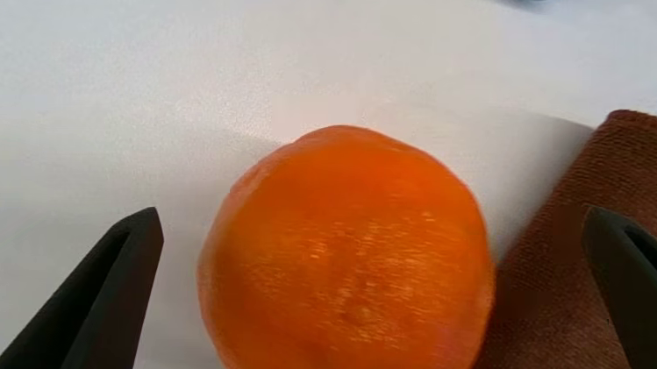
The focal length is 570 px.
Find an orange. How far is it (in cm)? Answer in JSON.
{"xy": [346, 278], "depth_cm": 11.3}
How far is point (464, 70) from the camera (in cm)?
18.4
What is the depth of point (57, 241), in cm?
17.4
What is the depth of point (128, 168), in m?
0.175
